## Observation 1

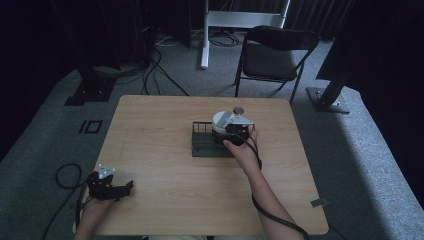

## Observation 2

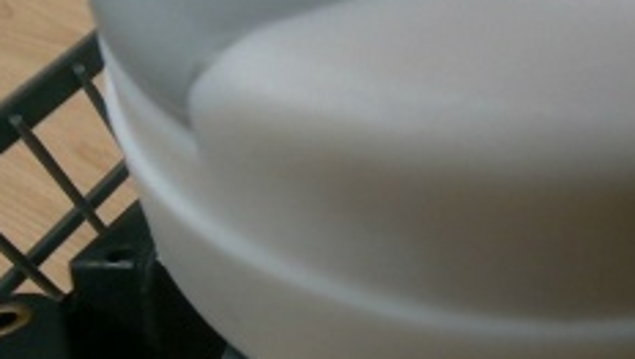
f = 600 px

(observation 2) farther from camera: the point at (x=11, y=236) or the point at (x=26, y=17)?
The point at (x=26, y=17)
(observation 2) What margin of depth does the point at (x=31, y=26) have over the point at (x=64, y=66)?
About 18.5 cm
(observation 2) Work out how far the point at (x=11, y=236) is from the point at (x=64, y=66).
About 12.4 cm
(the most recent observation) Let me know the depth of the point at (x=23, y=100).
About 14.9 cm
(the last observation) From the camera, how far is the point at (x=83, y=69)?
About 15.7 cm
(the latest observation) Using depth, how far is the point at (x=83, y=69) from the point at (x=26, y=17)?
About 22.0 cm
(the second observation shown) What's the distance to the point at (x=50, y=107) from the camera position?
About 15.6 cm
